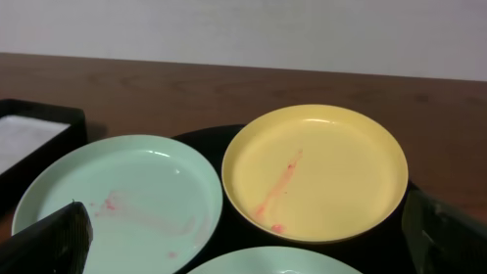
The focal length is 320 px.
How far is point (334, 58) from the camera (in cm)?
60.0
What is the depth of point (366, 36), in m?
0.565
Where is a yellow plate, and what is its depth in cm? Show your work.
Location: (315, 166)
Endpoints: (222, 173), (407, 173)
Size in the image = 407 - 222 = 185 px
Real size ≈ 17.8 cm
Distance = focal length · real size / size in the image = 320 · 17.8 / 185 = 30.8 cm
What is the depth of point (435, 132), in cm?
43.4
